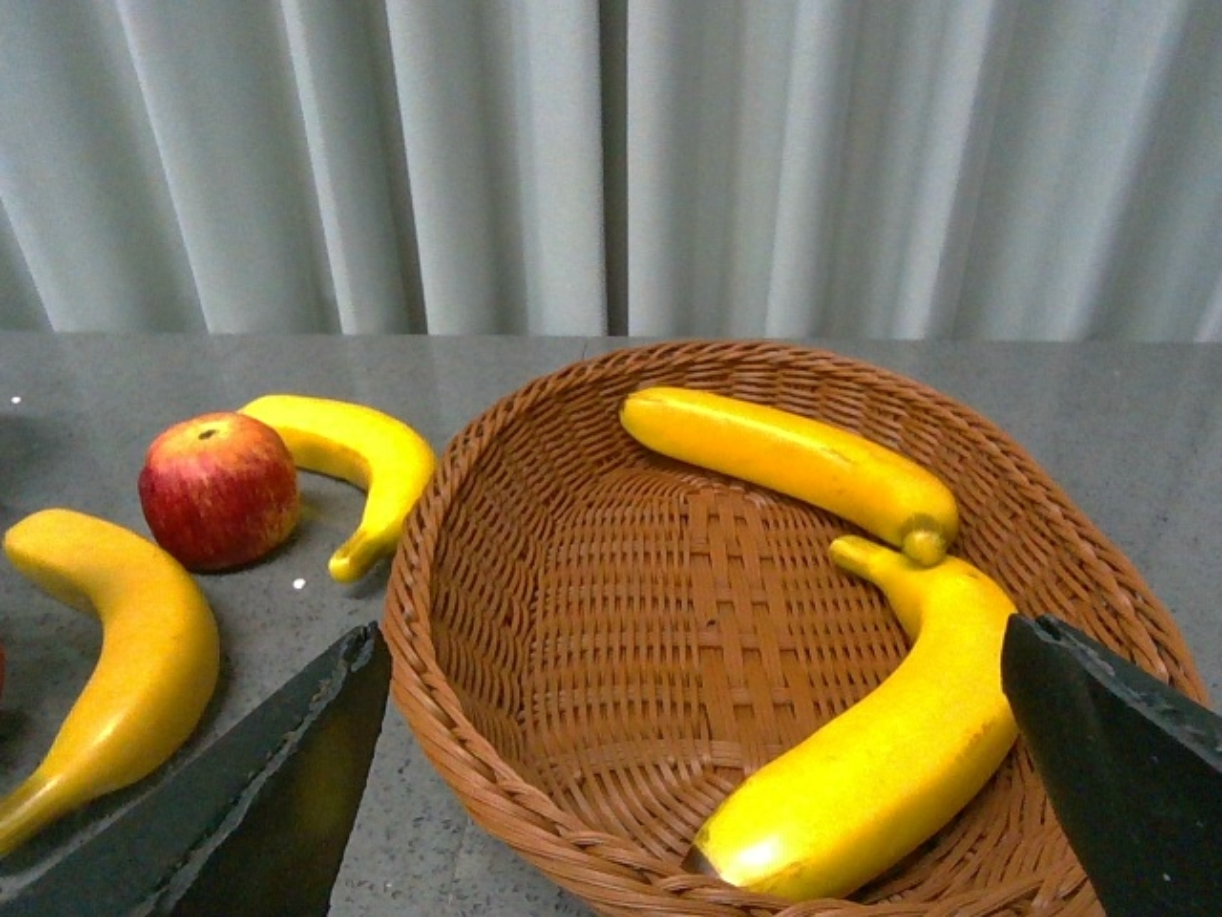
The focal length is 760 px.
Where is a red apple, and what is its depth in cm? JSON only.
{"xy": [218, 476], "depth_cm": 34.5}
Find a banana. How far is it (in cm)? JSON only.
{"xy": [149, 686], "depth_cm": 26.2}
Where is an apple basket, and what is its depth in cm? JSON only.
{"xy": [621, 621], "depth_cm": 32.0}
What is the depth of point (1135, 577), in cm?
25.6
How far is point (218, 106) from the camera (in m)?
0.563
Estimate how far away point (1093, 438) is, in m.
0.483
